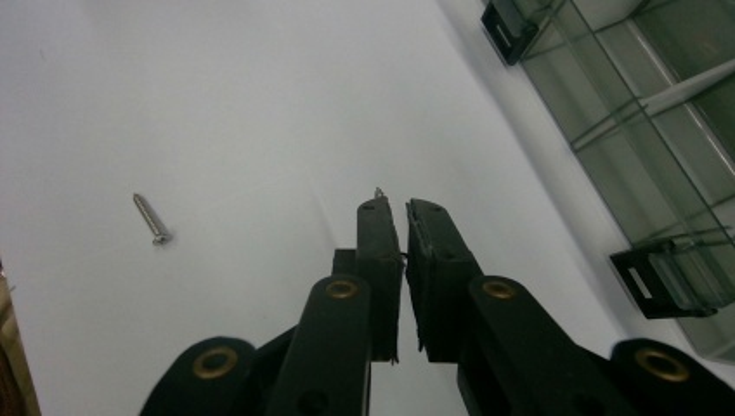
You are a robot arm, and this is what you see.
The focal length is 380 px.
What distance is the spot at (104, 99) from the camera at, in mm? 162 mm
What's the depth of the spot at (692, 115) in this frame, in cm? 16.9 cm
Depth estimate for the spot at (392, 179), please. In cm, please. 15.9 cm
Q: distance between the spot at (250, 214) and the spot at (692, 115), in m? 0.200 m
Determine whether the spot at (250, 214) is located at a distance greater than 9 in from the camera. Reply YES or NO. NO
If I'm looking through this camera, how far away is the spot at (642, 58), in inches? 7.0 in
